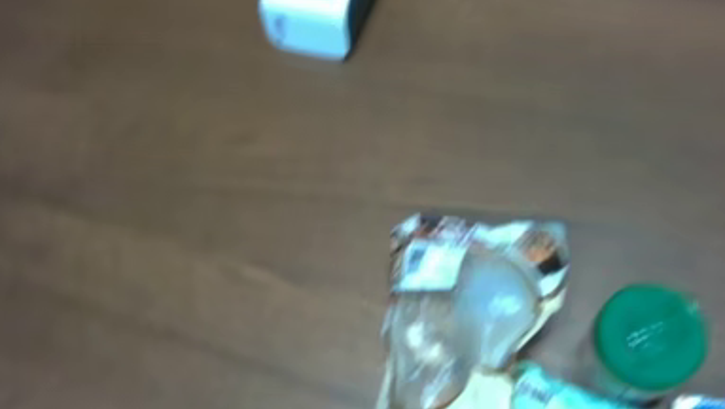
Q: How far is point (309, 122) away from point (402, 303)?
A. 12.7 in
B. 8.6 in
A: B
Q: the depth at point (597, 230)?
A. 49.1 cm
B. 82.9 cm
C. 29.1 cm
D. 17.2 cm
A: A
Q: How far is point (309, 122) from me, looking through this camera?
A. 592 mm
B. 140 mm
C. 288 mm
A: A
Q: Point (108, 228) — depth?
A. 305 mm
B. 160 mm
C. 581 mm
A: C
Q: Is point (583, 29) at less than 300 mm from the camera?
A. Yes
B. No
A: B
